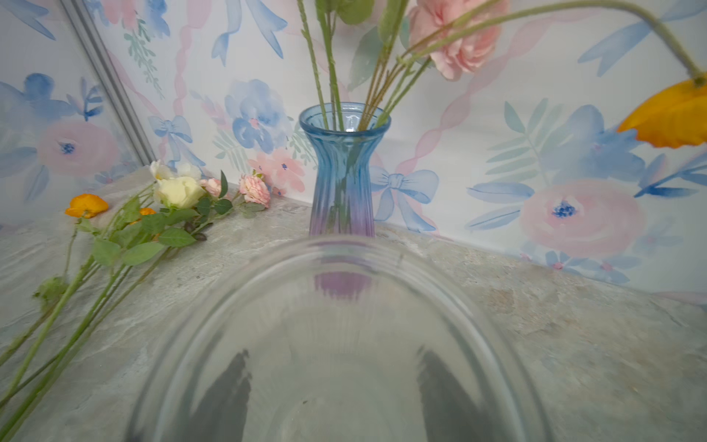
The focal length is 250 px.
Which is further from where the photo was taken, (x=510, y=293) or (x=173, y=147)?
(x=173, y=147)

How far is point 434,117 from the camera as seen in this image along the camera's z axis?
0.376 m

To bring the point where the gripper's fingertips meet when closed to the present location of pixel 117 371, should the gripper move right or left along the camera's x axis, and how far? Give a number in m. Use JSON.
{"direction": "left", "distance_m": 0.252}

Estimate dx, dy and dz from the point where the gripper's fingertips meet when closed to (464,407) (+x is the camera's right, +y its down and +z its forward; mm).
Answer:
(34, -6, -31)

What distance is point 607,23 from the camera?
264mm

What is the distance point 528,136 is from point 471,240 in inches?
7.21

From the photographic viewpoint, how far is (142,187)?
1.932 ft

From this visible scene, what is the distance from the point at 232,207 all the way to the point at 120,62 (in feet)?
1.387

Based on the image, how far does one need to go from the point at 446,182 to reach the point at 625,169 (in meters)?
0.212

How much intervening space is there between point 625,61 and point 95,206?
84.9 cm

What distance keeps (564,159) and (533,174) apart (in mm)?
36

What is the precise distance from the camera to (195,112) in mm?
559

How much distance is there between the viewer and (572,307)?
0.345 metres

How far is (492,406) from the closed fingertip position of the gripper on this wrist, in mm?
150

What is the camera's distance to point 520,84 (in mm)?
317

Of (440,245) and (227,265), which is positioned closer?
(227,265)

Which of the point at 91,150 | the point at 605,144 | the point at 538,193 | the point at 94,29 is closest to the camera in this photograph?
the point at 605,144

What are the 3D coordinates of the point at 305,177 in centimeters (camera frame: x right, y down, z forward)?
(-6.3, -8.6, 53.5)

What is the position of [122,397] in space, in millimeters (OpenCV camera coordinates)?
(-230, 181, 268)

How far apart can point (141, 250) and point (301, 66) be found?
37.4 cm

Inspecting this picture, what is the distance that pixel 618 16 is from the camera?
0.259 metres

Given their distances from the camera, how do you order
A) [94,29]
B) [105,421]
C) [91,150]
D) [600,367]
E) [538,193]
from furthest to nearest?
[91,150], [94,29], [538,193], [600,367], [105,421]

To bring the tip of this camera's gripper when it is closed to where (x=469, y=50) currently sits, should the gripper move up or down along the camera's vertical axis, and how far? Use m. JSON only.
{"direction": "up", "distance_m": 0.165}

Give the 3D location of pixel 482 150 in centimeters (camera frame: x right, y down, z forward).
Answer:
(22.3, -10.0, 37.3)

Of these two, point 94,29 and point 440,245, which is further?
point 94,29

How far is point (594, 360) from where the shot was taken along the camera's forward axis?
294mm

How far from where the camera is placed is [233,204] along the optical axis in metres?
0.529
